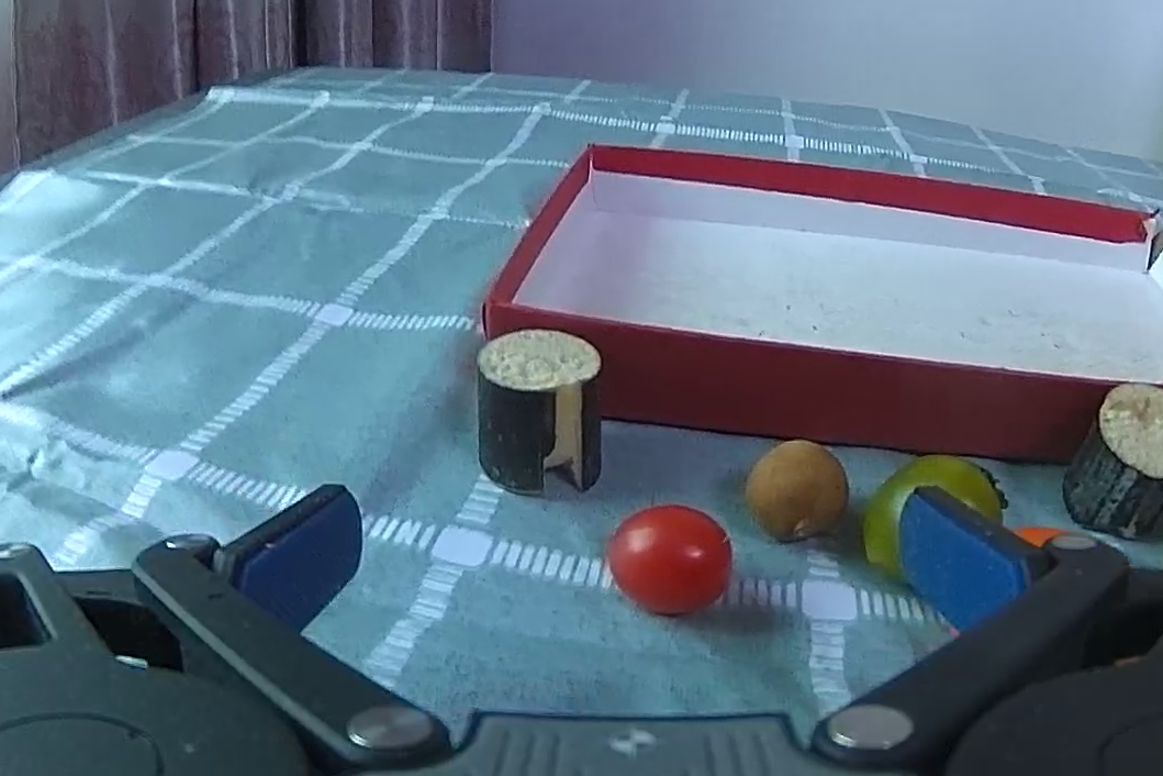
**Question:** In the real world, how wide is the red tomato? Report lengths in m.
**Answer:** 0.028

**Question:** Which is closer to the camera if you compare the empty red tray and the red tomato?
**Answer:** red tomato

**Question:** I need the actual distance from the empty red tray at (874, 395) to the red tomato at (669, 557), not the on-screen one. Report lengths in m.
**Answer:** 0.089

